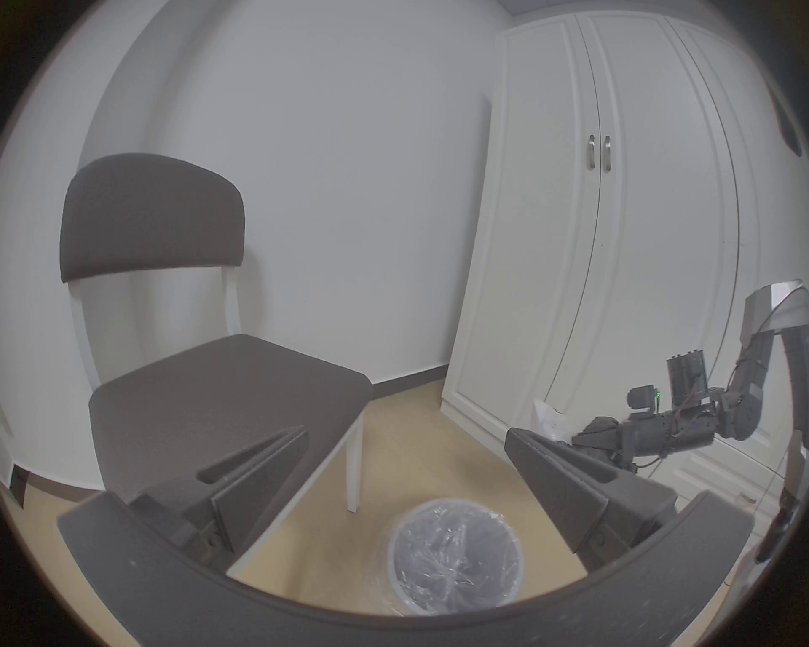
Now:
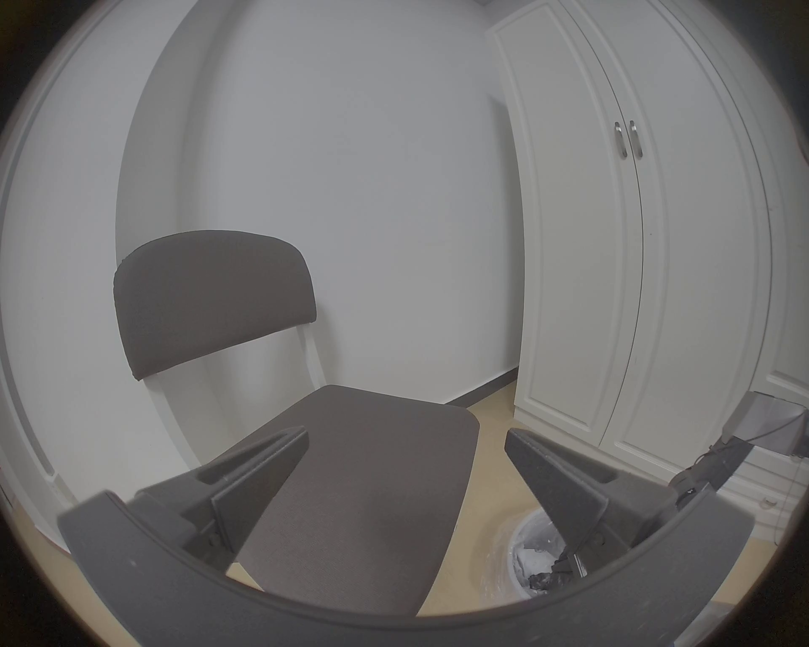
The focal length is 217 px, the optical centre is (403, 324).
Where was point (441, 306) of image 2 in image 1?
[381, 283]
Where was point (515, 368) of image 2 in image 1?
[447, 363]
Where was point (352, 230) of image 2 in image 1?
[304, 187]
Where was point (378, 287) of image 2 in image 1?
[318, 249]
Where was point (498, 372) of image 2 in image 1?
[431, 364]
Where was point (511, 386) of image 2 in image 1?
[442, 380]
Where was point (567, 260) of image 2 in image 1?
[513, 259]
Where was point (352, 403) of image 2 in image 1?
[255, 350]
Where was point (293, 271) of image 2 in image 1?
[229, 210]
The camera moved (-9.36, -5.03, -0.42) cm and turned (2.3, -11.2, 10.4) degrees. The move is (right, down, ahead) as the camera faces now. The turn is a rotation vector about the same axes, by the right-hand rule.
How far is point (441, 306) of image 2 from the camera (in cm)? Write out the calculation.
In image 1: (381, 283)
Lens distortion: small
With the camera's turn undone = (381, 283) rotated by (-2.3, 11.2, -10.4) degrees = (417, 293)
Shift in x = 417 − 441 = -24 px
Pixels from centre = 417 − 403 = 14 px
Depth = (focal length × move right − pixels from centre × move ahead) ÷ shift = (217 × (-9.36) − 14 × (-0.42)) ÷ (-24) = (-2031.12 − (-5.88)) ÷ (-24) = -2025.24 ÷ (-24) = 84.4 cm
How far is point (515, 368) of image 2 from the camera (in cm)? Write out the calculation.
In image 1: (447, 363)
Lens distortion: too large to triangulate
Depth by eye ≈ 117.6 cm
